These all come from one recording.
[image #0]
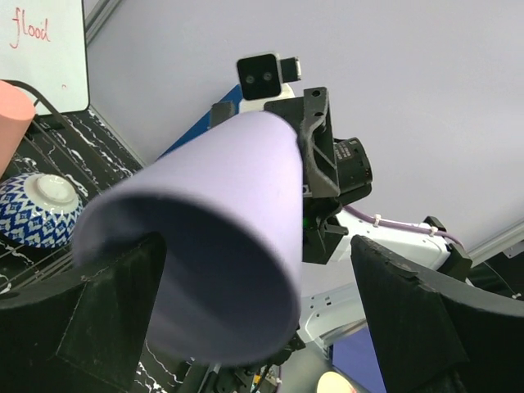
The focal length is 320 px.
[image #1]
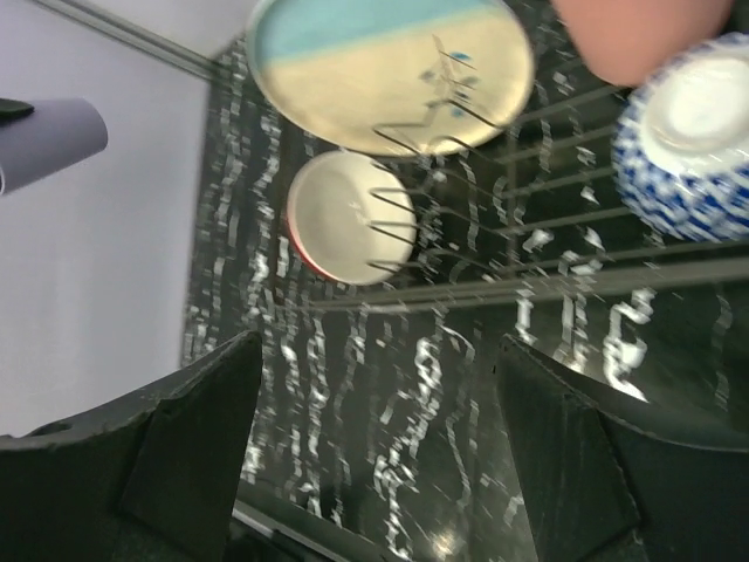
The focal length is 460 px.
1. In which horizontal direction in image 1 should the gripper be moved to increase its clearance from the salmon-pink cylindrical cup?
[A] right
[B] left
B
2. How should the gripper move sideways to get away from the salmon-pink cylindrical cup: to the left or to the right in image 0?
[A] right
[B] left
A
